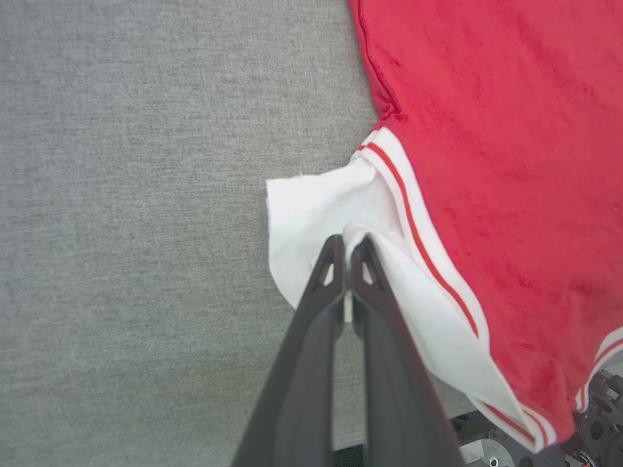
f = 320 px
Prompt: What's the depth of the garment at 538,162 in this frame?
Response: 171 millimeters

Prompt: Can you tell how far the spot at 270,17 is from the camera?
Response: 146 millimeters

Prompt: Estimate the distance between the camera and the spot at 26,336.
Response: 129 millimeters

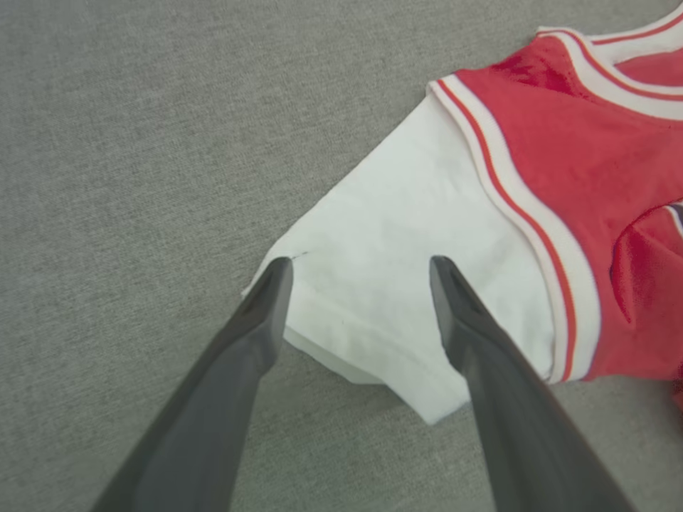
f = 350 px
Prompt: What's the depth of the white sleeve at 390,235 in this frame?
Response: 148 millimeters

Prompt: Can you tell how far the spot at 27,194 is from the camera?
Response: 138 millimeters

Prompt: Estimate the distance between the camera and the spot at 38,135.
Response: 142 millimeters

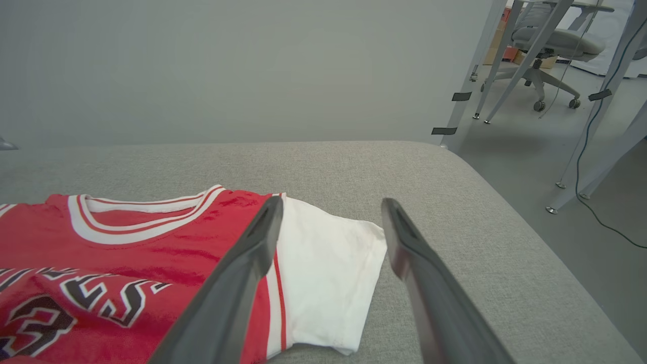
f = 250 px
Prompt: What's the depth of the pale wall at 227,65 in this frame?
Response: 523 millimeters

Prompt: Can you tell how far the spot at 455,75 is from the camera?
Response: 566 millimeters

Prompt: Estimate the distance between the camera and the spot at 428,121.
Response: 637 millimeters

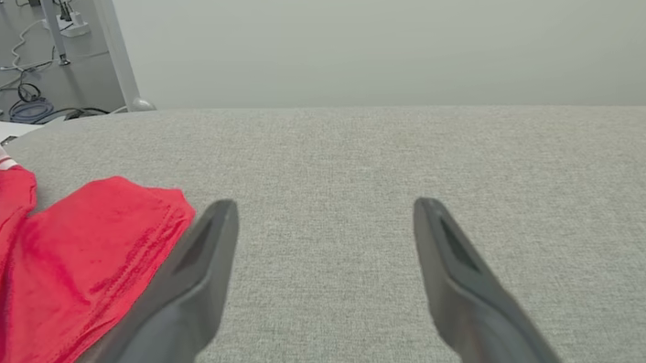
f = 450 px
Prompt: What's the depth of the spot at 471,261 in this frame?
Response: 84 millimeters

Prompt: Can you tell how far the spot at 536,133 is from the camera?
Response: 396 millimeters

Prompt: Estimate the distance between the camera and the spot at 230,13.
Response: 627 millimeters

